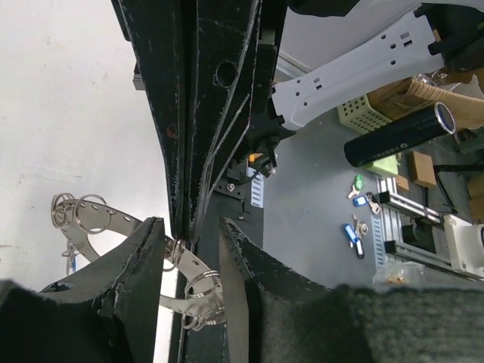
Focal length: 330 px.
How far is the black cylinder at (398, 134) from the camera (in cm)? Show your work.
True size: about 6.4 cm
Edge pixels: (394, 122), (404, 150)
Size in the image = sqrt((404 - 394)^2 + (150 - 122)^2) = 30 px
Distance from the camera = focal length * true size / size in the image = 330 * 6.4 / 30 = 70.4 cm
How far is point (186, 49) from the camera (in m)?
0.130
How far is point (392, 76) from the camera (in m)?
0.401
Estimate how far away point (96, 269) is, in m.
0.086
